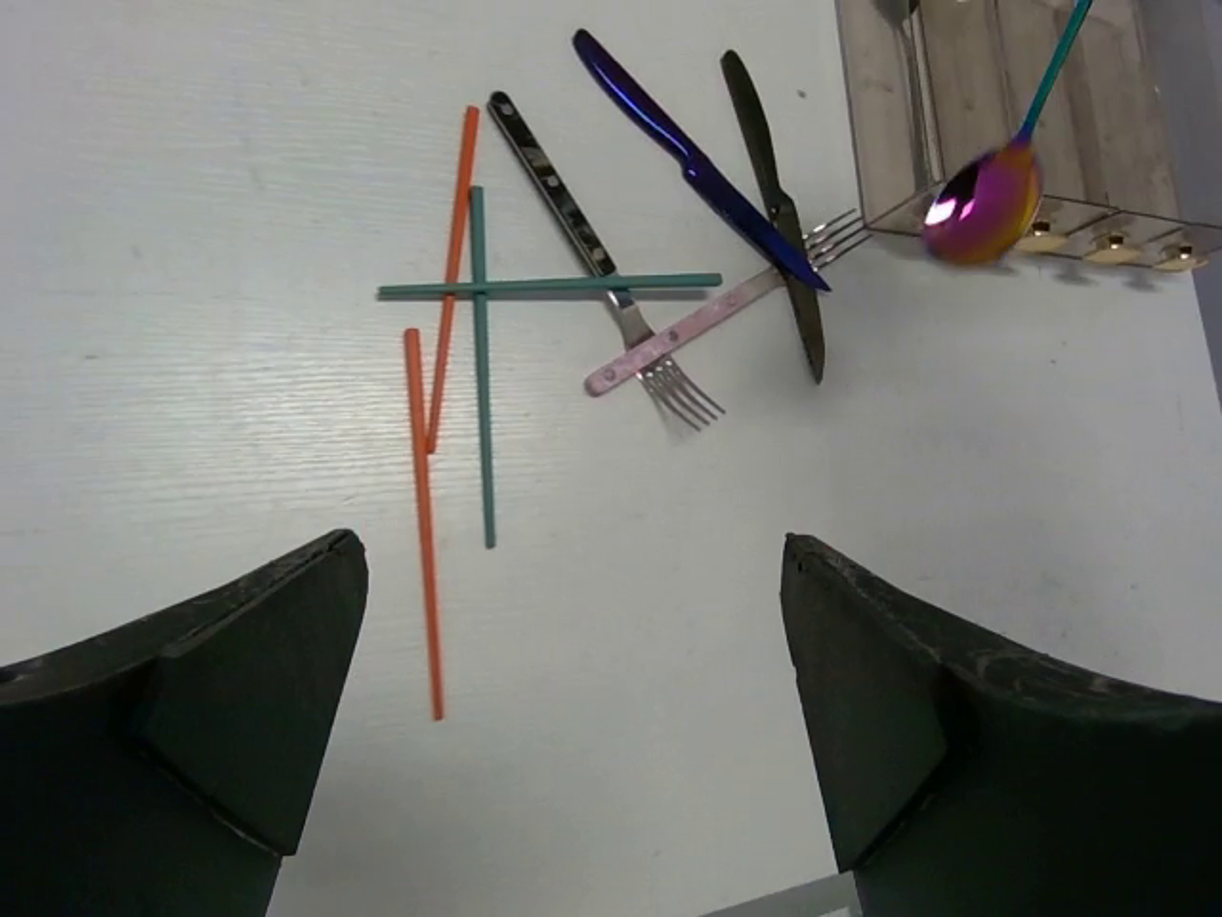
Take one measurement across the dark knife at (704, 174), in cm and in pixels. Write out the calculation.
Real size ≈ 20.6 cm
Opposite edges: (573, 41), (818, 289)
Size in the image = √((818 - 573)² + (289 - 41)²) = 349 px
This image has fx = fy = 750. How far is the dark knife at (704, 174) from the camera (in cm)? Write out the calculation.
Distance from the camera = focal length × real size / size in the image = 750 × 20.6 / 349 = 44.3 cm
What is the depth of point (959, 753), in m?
0.075
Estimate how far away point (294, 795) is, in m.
0.117
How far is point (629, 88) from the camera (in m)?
0.435
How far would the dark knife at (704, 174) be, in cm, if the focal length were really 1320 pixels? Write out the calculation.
Distance from the camera = focal length × real size / size in the image = 1320 × 20.6 / 349 = 77.9 cm
